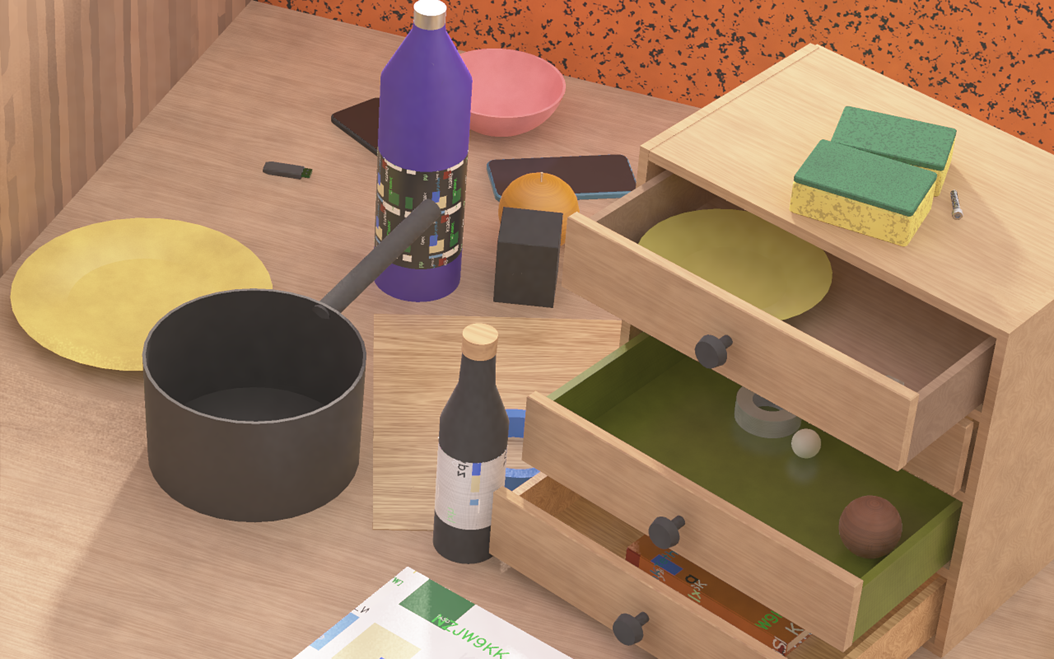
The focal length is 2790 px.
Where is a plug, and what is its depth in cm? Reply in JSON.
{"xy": [286, 170], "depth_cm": 293.0}
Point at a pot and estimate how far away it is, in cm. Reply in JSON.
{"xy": [259, 380], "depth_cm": 263.3}
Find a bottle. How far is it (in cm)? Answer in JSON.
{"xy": [423, 156], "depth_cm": 266.7}
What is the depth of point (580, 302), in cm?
278.7
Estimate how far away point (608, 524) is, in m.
2.495
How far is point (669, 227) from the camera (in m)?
2.398
